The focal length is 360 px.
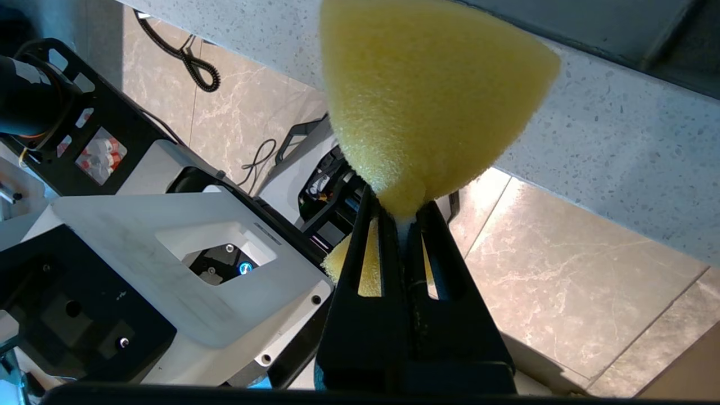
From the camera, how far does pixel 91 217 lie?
225 millimetres

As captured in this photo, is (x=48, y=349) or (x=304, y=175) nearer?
(x=48, y=349)

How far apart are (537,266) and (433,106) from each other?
1250mm

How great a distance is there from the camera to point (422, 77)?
8.4 cm

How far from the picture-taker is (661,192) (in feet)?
0.85

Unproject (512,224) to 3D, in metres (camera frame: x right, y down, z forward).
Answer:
(0.490, 0.073, 1.169)

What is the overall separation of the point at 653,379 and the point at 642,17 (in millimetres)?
1258

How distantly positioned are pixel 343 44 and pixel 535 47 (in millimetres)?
47

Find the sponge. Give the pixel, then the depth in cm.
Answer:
(427, 96), 8.6 cm

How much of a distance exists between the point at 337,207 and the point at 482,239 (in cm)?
51.6

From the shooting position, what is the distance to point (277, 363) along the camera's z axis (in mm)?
441

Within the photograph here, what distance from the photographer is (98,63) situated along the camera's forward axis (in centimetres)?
160.3

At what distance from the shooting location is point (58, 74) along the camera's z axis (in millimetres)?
449

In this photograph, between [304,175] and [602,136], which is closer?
[602,136]

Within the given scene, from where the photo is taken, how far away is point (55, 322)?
0.19 meters

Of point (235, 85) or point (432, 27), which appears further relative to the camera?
point (235, 85)

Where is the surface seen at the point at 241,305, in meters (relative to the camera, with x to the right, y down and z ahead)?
(-0.086, 0.074, 0.261)

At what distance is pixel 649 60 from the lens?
15.34 inches
